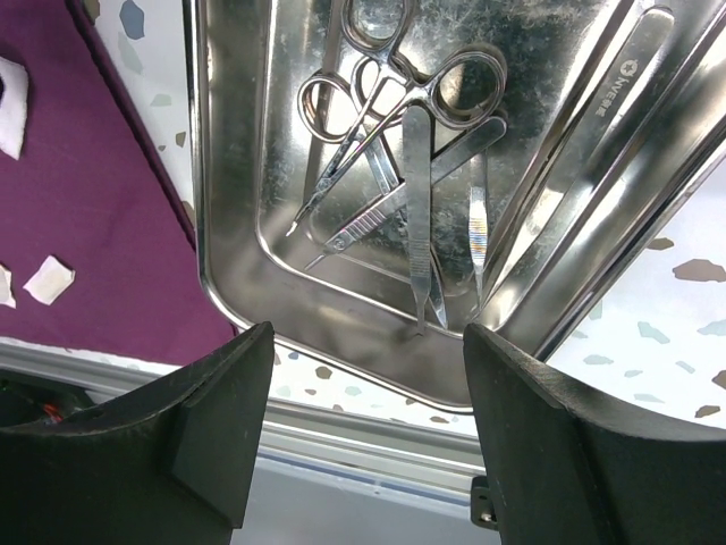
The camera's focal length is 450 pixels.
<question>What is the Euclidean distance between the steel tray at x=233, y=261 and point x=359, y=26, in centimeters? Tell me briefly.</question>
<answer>The real-world distance between the steel tray at x=233, y=261 and point x=359, y=26 is approximately 12.7cm.</answer>
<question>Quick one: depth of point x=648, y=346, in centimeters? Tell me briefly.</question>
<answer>From where the picture was taken, point x=648, y=346 is about 22.0cm away.</answer>
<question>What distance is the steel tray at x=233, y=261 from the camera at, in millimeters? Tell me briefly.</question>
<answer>The steel tray at x=233, y=261 lies at roughly 230mm from the camera.</answer>
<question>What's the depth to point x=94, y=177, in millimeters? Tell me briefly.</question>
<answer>The distance from the camera to point x=94, y=177 is 255mm.</answer>
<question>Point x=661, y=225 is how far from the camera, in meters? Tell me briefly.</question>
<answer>From the lens, point x=661, y=225 is about 0.132m away.</answer>
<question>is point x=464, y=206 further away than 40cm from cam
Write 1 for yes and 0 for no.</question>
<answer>0</answer>
